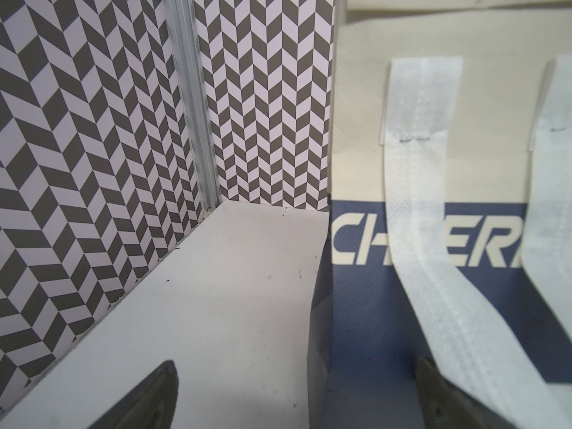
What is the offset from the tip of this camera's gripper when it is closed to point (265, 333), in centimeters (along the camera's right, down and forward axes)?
(-2.1, 6.0, 14.9)

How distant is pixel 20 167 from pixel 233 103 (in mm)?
324

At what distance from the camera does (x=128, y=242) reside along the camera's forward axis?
34.7cm

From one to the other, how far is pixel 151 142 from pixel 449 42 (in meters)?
0.397

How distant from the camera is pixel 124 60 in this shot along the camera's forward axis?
1.048ft

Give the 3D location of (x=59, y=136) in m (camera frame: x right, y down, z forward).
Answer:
(-0.231, -0.074, 0.251)

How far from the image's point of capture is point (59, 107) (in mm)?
249

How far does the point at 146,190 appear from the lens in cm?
37.3

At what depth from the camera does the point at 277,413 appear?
0.180 meters

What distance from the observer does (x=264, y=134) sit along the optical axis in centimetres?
48.0

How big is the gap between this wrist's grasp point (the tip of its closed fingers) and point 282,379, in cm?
13.6

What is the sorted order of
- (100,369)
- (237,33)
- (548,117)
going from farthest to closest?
(237,33)
(100,369)
(548,117)

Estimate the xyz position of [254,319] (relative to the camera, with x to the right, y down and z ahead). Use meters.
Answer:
(-0.034, 0.109, 0.258)

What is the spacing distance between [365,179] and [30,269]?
12.72 inches

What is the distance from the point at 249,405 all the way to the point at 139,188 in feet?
1.029

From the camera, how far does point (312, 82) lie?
420 millimetres

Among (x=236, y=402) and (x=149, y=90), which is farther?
(x=149, y=90)

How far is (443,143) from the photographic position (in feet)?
0.281

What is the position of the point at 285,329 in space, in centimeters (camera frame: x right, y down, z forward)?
(0.0, 11.4, 24.6)

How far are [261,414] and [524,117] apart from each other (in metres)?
0.225

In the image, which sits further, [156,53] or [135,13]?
[156,53]

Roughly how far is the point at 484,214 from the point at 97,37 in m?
0.392

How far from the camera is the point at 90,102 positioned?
27.9cm

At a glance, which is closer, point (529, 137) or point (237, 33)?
point (529, 137)

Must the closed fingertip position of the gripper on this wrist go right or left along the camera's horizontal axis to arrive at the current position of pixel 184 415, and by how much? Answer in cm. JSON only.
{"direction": "left", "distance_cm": 8.2}

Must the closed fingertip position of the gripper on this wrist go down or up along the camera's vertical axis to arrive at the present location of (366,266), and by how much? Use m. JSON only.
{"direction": "up", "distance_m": 0.038}

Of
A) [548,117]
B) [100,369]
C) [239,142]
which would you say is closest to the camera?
[548,117]
